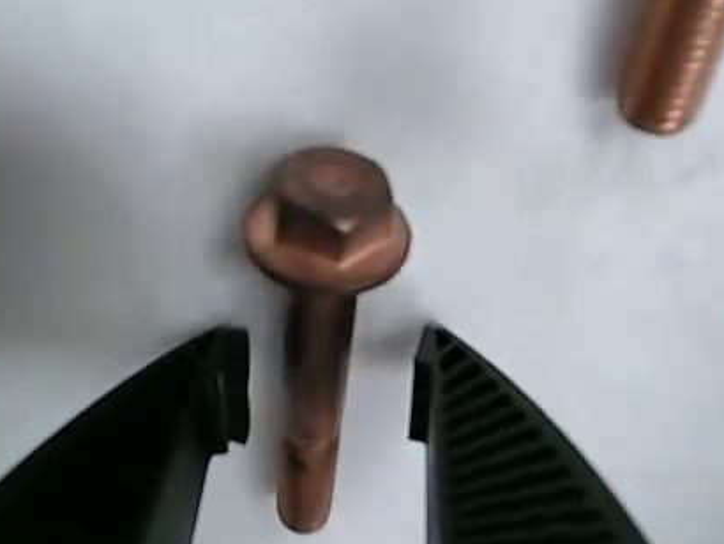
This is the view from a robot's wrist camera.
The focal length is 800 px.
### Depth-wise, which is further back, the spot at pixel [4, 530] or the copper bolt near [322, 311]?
Probably the copper bolt near [322, 311].

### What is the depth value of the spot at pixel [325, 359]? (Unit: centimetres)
13.0 centimetres or so.

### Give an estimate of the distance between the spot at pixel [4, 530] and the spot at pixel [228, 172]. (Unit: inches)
roughly 2.2 inches

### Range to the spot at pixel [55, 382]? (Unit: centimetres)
Around 13.8 centimetres.

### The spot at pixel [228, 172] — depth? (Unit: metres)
Around 0.117 metres.

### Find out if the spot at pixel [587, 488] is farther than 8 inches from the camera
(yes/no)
no

